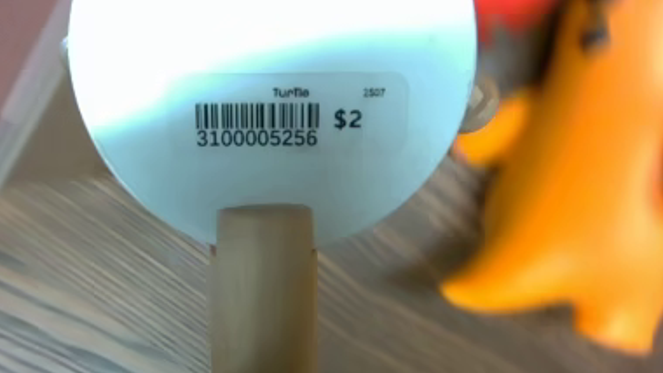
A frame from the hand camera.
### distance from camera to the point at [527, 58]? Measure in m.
0.235

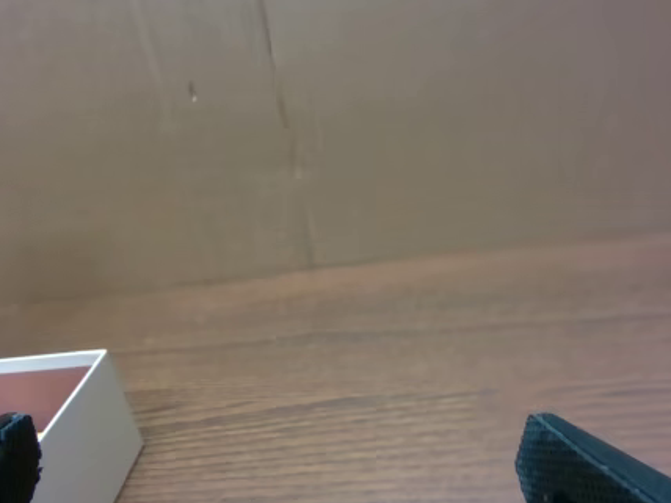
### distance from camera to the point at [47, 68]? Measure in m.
0.569

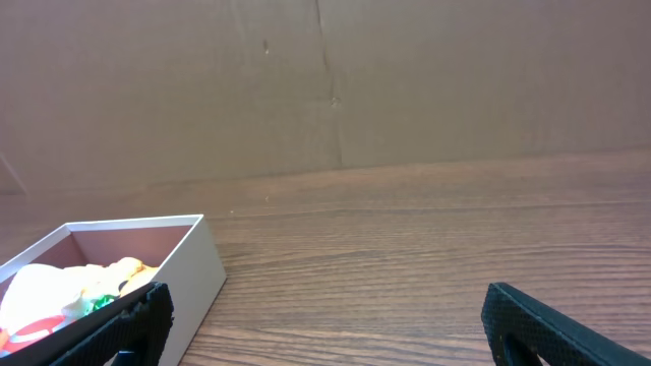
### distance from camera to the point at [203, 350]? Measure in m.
0.313

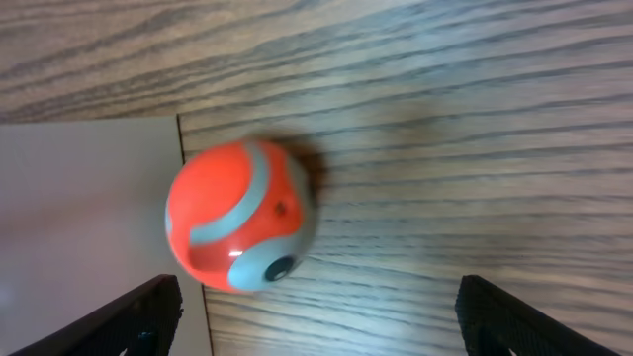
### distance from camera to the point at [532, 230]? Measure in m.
0.135

